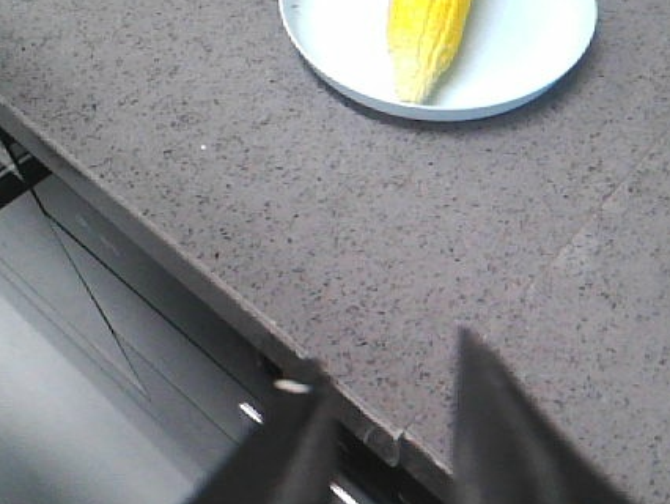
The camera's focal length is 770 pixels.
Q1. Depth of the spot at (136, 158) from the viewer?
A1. It's 40.5 centimeters away.

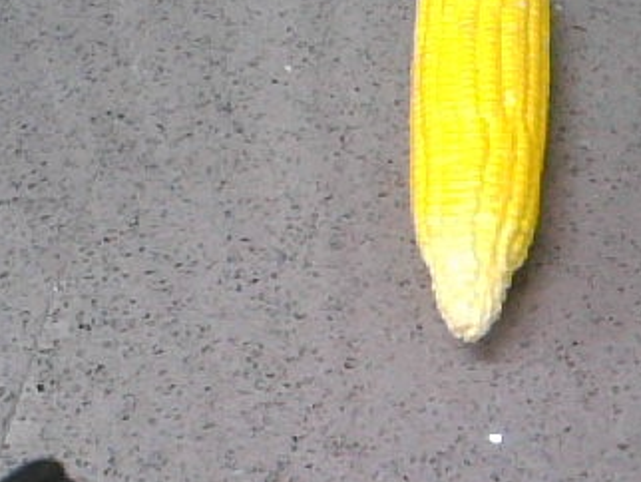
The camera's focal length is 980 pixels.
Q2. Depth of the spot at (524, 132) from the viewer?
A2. It's 32.0 centimeters away.

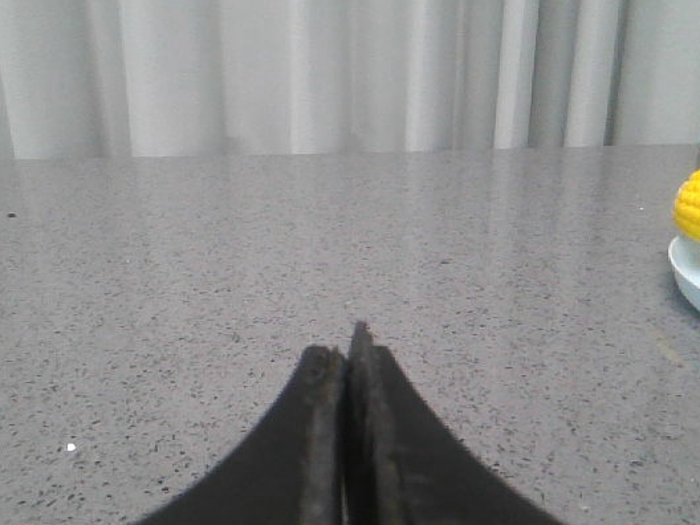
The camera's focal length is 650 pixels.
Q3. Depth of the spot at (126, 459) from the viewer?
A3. It's 25.4 centimeters away.

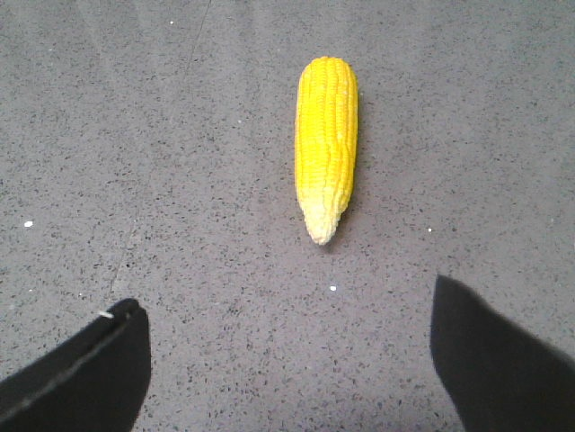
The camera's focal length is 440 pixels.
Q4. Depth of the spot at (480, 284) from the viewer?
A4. It's 29.6 centimeters away.

